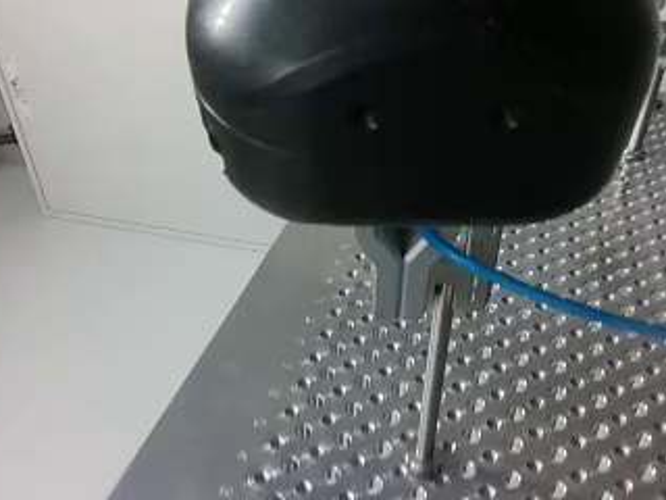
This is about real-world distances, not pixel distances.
Operator: How distant is the spot at pixel (5, 82) from the spot at pixel (309, 478)? A rough figure will do.
Robot: 5 ft
Operator: How distant is the spot at pixel (28, 130) from the spot at pixel (15, 378)? A rough figure will do.
Robot: 2 ft
Operator: How distant is the spot at pixel (635, 426) from the spot at pixel (113, 384)? A rough figure will do.
Robot: 4 ft
Operator: Compared with the spot at pixel (177, 261), is the spot at pixel (15, 378) closer to the camera? Write 1 for yes and 0 for no.
Robot: 1
Operator: how much further is the spot at pixel (113, 384) than the spot at pixel (309, 478) from the cam
A rough figure will do.
Robot: 3 ft more distance.
Operator: distance from camera to the spot at pixel (28, 130)? A rough figure will do.
Robot: Its depth is about 5 ft.
Operator: The spot at pixel (635, 426) vs the spot at pixel (5, 82): is the first one farther from the camera? Write 1 for yes and 0 for no.
Robot: 0
